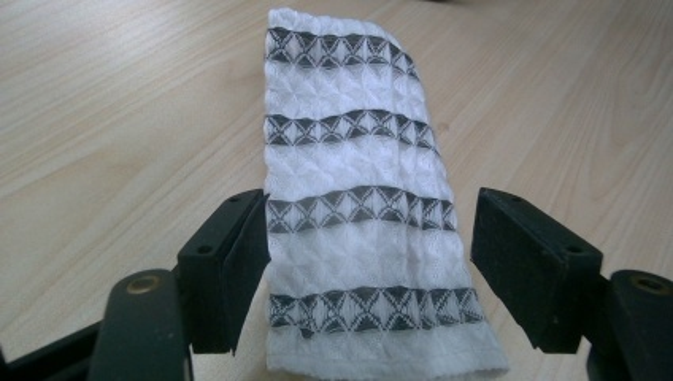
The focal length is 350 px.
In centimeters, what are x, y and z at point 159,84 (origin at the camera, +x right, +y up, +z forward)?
(-8.9, 5.3, 17.2)

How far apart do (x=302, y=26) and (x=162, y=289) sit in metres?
0.122

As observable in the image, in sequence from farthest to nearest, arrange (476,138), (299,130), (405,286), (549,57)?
(549,57)
(476,138)
(299,130)
(405,286)

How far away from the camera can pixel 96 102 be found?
0.534 feet

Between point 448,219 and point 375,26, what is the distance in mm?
92

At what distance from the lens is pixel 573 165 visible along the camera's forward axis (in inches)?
7.13

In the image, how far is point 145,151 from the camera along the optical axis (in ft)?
0.507

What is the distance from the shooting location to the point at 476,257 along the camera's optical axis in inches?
3.81

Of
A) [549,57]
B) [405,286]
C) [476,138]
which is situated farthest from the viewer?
[549,57]

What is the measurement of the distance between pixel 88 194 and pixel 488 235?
0.153 m

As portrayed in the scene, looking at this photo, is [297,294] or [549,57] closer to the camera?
[297,294]

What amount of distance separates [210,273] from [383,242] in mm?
65

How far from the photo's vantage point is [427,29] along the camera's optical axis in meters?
0.218

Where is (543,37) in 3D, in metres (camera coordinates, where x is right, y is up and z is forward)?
(0.138, 0.103, 0.229)

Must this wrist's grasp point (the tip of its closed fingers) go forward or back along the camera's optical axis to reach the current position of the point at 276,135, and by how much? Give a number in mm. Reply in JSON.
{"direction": "forward", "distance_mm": 25}

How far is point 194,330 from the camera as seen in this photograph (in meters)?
0.066

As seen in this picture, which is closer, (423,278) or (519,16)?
(423,278)

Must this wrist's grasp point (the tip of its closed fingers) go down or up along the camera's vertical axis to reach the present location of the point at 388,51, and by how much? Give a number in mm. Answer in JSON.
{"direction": "up", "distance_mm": 69}

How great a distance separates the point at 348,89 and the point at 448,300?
3.60 inches

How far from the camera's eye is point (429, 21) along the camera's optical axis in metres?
0.222

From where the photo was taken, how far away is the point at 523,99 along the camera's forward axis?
200 mm

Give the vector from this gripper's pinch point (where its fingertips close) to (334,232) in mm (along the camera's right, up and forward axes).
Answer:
(-11, -7, 7)

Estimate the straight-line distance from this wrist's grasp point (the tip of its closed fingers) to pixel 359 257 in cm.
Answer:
1.5

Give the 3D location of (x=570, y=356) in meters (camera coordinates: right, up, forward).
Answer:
(0.089, -0.063, 0.130)

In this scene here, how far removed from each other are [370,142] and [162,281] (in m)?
0.091

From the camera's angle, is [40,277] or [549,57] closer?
[40,277]

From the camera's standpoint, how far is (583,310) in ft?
0.220
